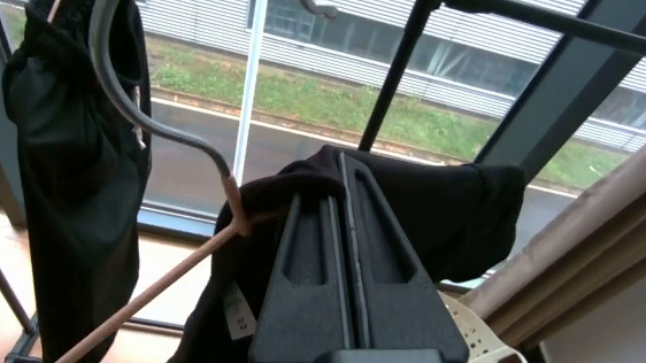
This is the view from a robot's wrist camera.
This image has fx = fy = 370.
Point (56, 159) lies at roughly 11.4 inches from the camera.
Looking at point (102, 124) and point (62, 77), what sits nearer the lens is point (62, 77).
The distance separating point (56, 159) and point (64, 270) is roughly 4.3 inches.
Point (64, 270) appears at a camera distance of 12.8 inches.
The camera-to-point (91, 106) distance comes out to 12.6 inches.
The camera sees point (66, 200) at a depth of 12.5 inches.
